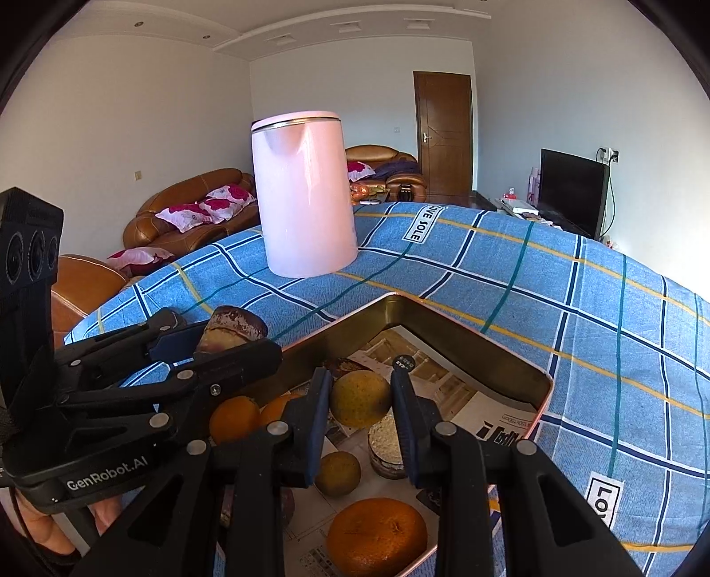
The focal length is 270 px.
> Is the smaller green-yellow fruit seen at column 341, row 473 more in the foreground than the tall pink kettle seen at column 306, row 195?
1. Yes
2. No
1.
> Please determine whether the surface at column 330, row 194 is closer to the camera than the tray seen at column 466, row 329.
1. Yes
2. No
2.
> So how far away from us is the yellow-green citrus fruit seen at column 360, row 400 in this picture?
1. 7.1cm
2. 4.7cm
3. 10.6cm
3.
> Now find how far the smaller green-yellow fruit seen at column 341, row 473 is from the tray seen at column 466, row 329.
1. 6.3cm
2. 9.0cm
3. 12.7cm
3.
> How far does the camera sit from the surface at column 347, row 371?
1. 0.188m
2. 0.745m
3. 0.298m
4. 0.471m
1.
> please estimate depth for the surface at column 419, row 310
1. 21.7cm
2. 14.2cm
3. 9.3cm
1.
